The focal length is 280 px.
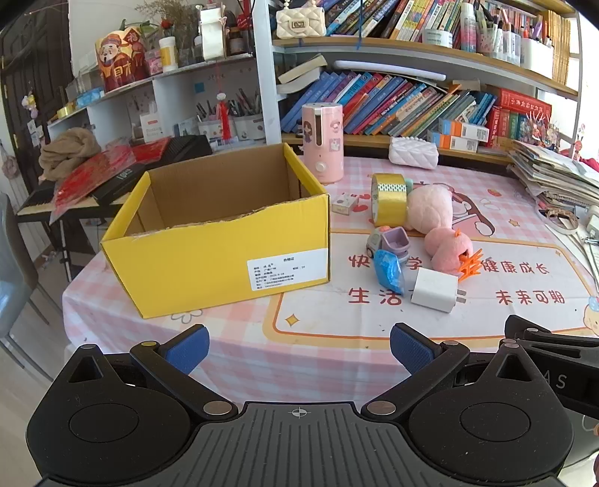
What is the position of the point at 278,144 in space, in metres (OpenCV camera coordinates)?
(-0.036, -0.180, 0.415)

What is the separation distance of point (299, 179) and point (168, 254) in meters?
0.185

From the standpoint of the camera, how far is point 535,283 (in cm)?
29.6

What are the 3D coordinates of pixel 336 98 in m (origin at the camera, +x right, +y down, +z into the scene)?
(0.098, -0.440, 0.676)

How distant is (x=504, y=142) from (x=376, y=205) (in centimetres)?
63.2

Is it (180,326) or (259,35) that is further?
(259,35)

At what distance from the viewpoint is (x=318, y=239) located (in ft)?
0.947

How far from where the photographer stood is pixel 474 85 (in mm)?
596

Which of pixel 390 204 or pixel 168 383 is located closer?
pixel 168 383

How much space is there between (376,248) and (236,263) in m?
0.175

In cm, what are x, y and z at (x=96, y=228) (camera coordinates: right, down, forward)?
(-104.1, -15.5, 113.7)

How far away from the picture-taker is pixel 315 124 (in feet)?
1.576

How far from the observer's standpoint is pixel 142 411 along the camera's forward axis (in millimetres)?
53

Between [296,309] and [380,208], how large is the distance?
186mm

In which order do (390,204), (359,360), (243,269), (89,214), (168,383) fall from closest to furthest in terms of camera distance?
(168,383), (359,360), (243,269), (390,204), (89,214)

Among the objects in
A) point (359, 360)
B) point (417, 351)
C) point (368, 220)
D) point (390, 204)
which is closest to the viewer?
point (417, 351)

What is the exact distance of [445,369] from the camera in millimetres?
74

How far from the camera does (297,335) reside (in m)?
0.275

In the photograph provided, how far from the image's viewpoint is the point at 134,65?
0.659 m

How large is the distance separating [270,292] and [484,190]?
0.542 meters

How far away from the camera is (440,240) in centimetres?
32.7

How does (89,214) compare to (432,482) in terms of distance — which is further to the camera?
(89,214)

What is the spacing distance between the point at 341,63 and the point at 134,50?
28.06 inches
